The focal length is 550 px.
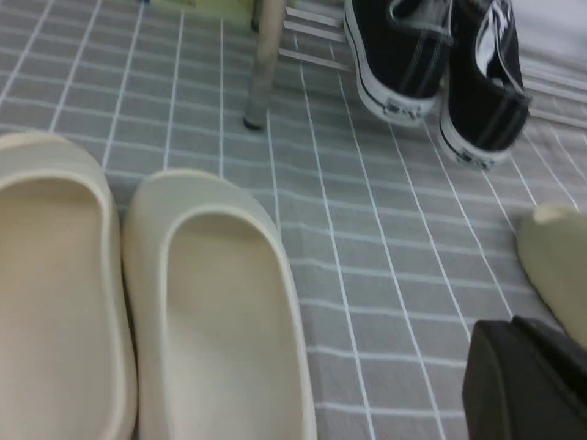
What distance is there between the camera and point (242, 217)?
329 millimetres

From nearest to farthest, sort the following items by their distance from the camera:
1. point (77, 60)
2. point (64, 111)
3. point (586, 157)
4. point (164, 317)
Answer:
point (164, 317), point (64, 111), point (77, 60), point (586, 157)

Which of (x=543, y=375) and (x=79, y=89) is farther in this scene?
(x=79, y=89)

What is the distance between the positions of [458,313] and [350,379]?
0.12 meters

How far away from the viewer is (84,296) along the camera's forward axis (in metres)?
0.33

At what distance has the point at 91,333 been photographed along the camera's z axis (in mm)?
314

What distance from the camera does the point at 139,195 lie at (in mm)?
380

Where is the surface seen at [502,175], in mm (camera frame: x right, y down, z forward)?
(232, -49, 613)

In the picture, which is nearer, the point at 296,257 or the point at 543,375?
the point at 543,375

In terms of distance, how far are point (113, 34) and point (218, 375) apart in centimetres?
45.4

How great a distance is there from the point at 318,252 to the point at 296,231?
28 mm

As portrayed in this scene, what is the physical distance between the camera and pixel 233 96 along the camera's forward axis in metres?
0.59

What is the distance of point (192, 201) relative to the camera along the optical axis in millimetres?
327

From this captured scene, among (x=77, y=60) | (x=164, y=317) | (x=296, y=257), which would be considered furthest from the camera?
(x=77, y=60)

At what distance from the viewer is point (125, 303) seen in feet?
1.14

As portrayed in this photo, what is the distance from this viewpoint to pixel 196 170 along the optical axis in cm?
44.5

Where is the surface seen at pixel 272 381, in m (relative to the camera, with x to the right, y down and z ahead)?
(-0.012, 0.096, 0.326)

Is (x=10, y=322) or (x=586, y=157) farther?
(x=586, y=157)

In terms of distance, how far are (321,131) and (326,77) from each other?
0.12 meters

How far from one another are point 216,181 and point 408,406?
0.20 metres

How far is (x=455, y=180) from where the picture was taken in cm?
58.4

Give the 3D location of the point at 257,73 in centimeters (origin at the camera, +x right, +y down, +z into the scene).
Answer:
(-3.4, -14.1, 53.1)

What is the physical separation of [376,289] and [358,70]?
220 mm
